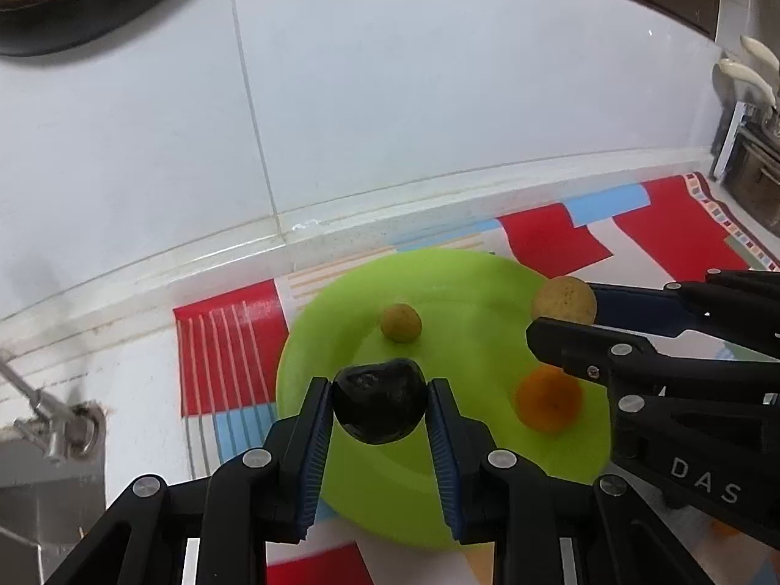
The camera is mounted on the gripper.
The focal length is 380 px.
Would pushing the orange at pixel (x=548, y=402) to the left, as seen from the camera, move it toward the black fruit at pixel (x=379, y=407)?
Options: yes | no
yes

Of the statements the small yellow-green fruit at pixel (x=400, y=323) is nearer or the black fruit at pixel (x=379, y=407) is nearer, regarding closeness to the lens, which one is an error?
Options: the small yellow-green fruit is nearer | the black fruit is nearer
the small yellow-green fruit is nearer

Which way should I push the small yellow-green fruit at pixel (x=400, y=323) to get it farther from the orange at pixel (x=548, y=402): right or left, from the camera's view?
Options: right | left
left

